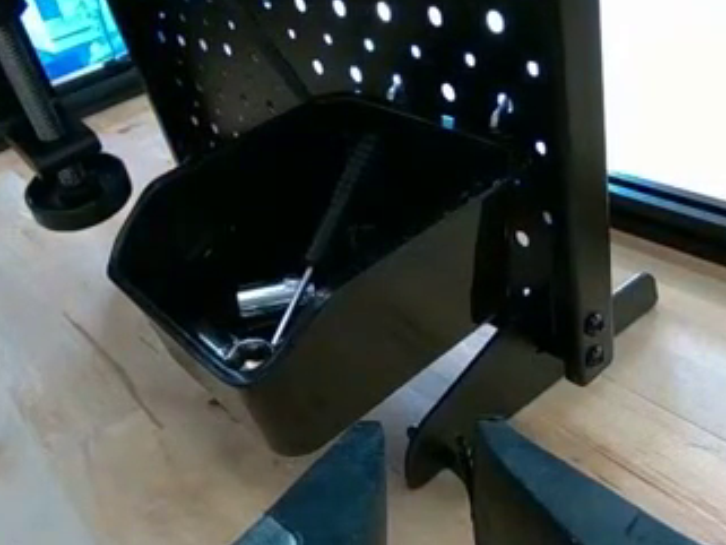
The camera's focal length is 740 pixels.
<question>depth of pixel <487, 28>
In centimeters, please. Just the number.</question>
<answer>22</answer>
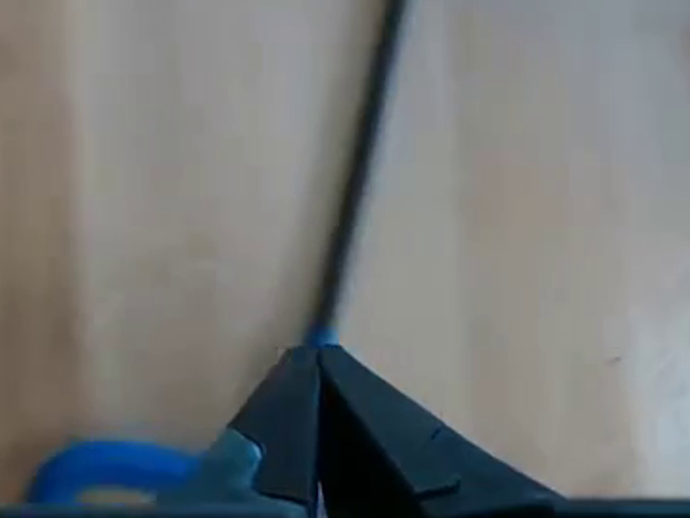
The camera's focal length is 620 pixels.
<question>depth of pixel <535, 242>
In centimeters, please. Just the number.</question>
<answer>16</answer>
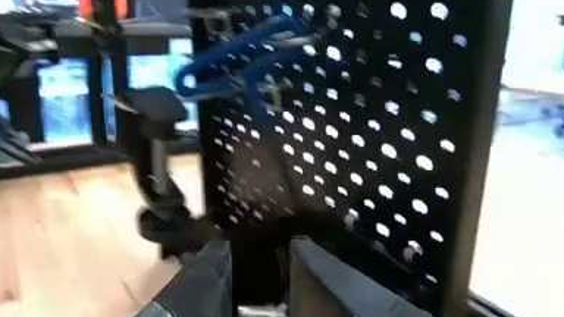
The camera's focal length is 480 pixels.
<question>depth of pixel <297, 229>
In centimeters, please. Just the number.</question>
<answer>32</answer>
